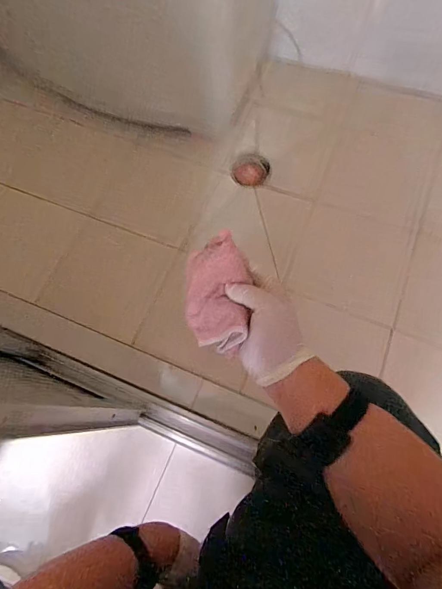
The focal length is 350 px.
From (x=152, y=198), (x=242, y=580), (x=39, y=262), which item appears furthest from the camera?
(x=152, y=198)

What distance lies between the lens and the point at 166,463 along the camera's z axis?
2.617 ft

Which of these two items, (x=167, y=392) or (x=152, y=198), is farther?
(x=152, y=198)

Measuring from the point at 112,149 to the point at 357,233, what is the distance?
0.742 meters

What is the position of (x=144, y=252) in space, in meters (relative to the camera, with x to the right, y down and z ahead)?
(-0.236, -0.132, 1.074)

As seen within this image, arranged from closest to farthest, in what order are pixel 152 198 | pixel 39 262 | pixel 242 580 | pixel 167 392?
1. pixel 242 580
2. pixel 167 392
3. pixel 39 262
4. pixel 152 198

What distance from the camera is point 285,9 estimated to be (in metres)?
1.067

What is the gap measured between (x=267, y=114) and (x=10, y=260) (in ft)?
2.985

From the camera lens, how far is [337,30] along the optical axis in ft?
3.442

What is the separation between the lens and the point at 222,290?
0.362 meters

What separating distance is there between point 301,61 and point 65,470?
1.379 meters

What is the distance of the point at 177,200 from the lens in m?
1.062

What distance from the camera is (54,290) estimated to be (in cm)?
96.6

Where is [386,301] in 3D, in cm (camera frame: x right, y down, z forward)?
(45.1, 1.9, 94.3)

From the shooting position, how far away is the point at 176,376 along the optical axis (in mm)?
834

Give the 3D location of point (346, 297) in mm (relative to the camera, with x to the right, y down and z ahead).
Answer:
(374, 10, 1031)

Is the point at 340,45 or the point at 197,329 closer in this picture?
the point at 197,329

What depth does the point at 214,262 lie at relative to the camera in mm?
354

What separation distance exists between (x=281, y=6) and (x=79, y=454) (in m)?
1.387

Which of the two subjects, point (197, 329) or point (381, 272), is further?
point (381, 272)

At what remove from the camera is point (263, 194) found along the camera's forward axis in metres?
1.033

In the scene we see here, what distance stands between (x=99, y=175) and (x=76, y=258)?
246mm

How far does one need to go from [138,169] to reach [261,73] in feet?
1.769
